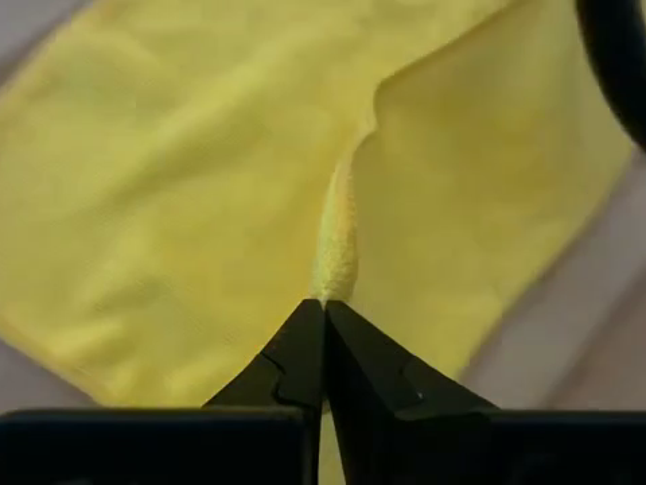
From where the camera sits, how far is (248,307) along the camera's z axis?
20.8cm

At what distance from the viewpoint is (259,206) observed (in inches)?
8.44

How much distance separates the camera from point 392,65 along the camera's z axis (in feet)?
0.783

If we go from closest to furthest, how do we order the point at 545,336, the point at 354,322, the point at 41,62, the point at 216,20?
the point at 354,322, the point at 41,62, the point at 216,20, the point at 545,336

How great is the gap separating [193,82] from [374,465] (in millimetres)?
197

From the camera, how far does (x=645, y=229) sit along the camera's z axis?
275 mm

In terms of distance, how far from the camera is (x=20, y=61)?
0.192 m

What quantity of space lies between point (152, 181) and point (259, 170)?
51 millimetres

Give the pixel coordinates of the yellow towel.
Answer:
[335, 249]

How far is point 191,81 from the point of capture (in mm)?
212

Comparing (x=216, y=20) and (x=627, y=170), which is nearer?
(x=216, y=20)

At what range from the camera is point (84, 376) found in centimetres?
18.6

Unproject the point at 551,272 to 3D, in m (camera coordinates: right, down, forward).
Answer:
(0.128, 0.017, 0.254)

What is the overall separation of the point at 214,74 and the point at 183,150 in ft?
0.138

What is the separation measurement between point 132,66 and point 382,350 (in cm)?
19.4

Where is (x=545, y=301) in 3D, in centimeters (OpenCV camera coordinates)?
(12.3, 3.3, 25.1)

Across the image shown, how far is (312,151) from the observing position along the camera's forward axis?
0.224 m

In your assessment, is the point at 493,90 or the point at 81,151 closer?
the point at 81,151
